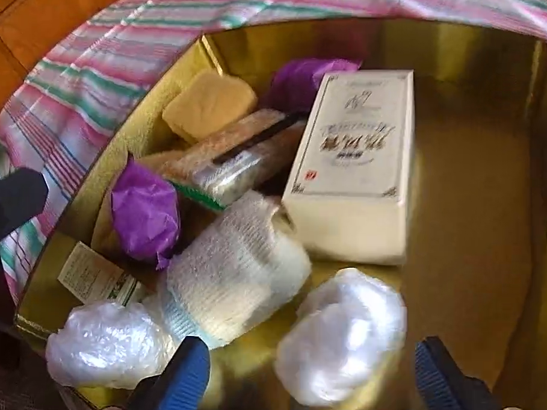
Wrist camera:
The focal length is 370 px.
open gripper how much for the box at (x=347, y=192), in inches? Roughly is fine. 2 inches
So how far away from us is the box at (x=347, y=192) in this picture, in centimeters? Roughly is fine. 15 centimeters
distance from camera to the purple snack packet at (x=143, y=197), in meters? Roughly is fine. 0.16 meters
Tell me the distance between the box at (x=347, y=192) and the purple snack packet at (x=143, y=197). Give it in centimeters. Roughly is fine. 10 centimeters
